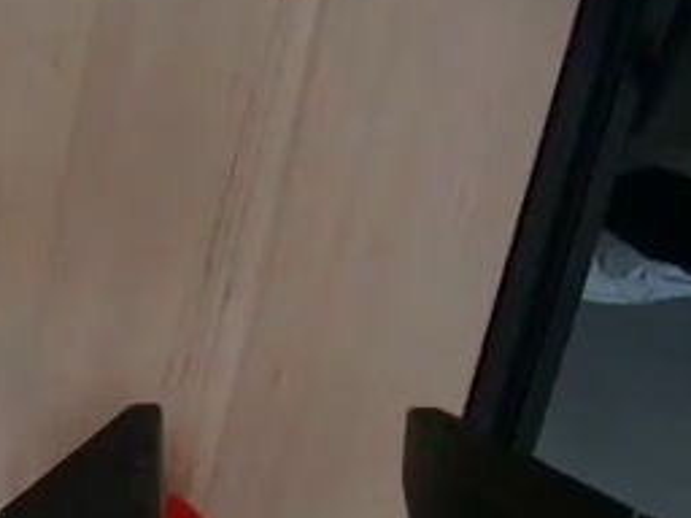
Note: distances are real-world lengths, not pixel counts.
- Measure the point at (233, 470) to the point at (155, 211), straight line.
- Approximately 67mm
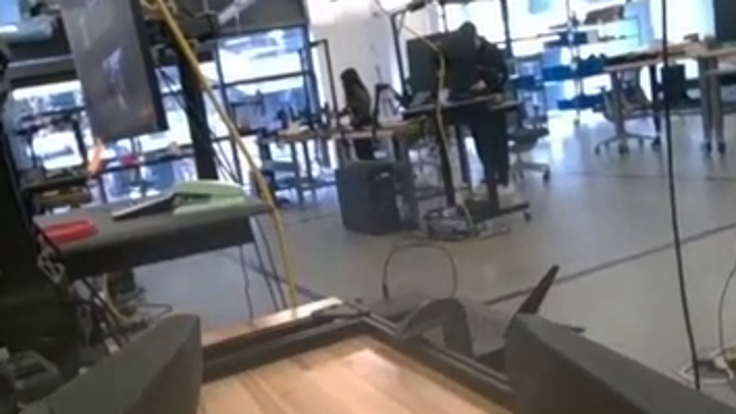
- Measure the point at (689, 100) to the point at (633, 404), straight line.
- Approximately 5381mm
